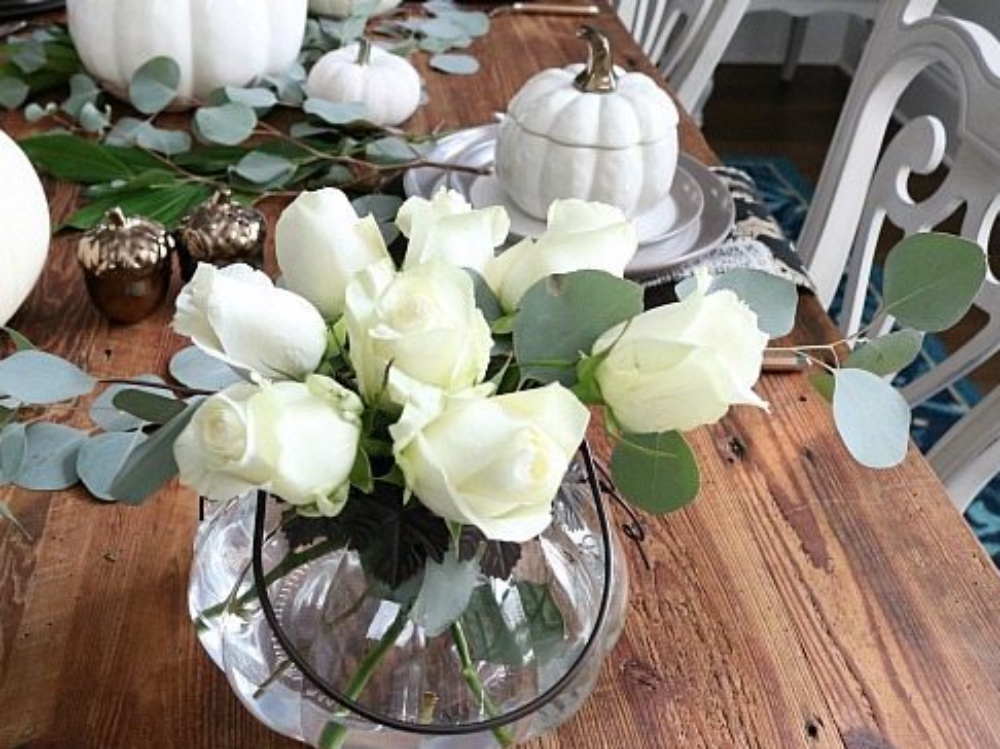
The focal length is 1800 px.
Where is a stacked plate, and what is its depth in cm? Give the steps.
Pixel: (655, 227)
Edges: (408, 173), (729, 231)
Size in pixels = sqrt((729 - 408)**2 + (231 - 173)**2) = 326 px
Physical size ~ 24.9 cm
Distance = focal length * physical size / size in pixels = 1800 * 24.9 / 326 = 137.5 cm
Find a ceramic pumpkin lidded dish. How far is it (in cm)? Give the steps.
Pixel: (589, 136)
Edges: (496, 151), (675, 124)
Size in pixels = sqrt((675 - 496)**2 + (151 - 124)**2) = 181 px
Physical size ~ 13.0 cm
Distance = focal length * physical size / size in pixels = 1800 * 13.0 / 181 = 129.3 cm
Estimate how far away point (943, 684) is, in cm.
104.0
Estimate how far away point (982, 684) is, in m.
1.04
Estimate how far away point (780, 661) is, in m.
1.06
